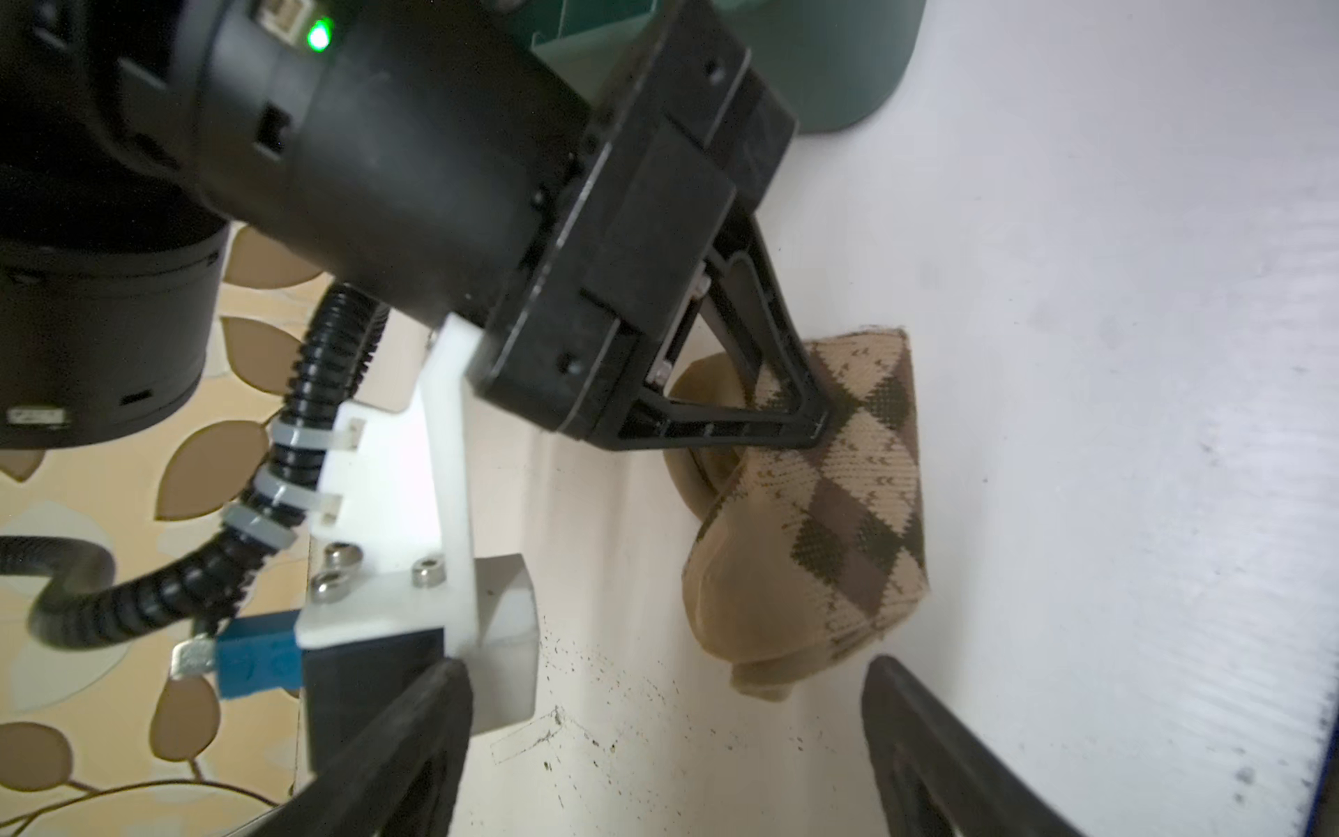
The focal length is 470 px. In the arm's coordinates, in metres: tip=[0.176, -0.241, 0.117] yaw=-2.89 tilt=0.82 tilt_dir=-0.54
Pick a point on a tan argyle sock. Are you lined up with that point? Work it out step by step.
Tan argyle sock: at (806, 559)
Where the gripper would land if it went straight down: (763, 623)
Gap right in the image ≈ 0.011 m
Gap up in the image ≈ 0.017 m
Image right, in the arm's axes = (cos(yaw), sin(yaw)) = (cos(-2.89), sin(-2.89)) = (-0.969, -0.249)
Image up, in the arm's axes = (-sin(yaw), cos(yaw)) = (0.249, -0.969)
Move = gap right × image right + gap up × image up = 0.011 × (-0.969, -0.249) + 0.017 × (0.249, -0.969) = (-0.006, -0.019) m
New position = tip + move = (0.176, -0.241) + (-0.006, -0.019) = (0.170, -0.260) m
Distance to move = √((-0.006)² + (-0.019)²) = 0.01992 m
Lined up (within 0.02 m)? 0.01992 < 0.02, so yes
